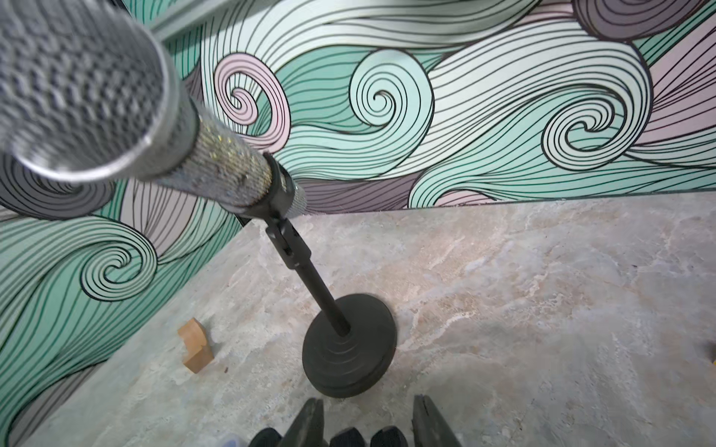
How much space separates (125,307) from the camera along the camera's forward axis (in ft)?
1.468

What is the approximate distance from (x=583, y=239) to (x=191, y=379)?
1.533 feet

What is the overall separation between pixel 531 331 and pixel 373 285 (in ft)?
0.533

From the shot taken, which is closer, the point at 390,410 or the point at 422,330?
the point at 390,410

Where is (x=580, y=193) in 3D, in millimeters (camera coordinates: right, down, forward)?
(279, -33, 325)

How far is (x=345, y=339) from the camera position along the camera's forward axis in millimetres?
263

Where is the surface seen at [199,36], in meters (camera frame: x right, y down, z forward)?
(-0.259, -0.269, 0.392)

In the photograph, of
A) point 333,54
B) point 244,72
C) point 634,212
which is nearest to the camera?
point 634,212

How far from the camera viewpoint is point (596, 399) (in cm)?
18.5

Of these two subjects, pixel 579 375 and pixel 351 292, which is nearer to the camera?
pixel 579 375

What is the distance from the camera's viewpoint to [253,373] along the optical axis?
27.7 centimetres

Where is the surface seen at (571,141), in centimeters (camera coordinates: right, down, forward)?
(26.9, -9.5, 32.5)

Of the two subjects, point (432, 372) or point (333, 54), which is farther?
point (333, 54)

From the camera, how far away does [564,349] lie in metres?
0.210

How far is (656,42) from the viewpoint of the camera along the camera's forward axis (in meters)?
0.260

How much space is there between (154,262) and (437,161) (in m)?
0.553

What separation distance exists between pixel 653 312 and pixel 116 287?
71.4 centimetres

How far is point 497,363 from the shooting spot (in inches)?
8.59

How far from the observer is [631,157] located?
310 mm

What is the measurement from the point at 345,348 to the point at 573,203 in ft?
1.040

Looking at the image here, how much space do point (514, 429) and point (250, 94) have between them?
0.520m

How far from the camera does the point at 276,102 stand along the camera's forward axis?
42.2cm

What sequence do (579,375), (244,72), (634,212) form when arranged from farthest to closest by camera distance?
(244,72), (634,212), (579,375)
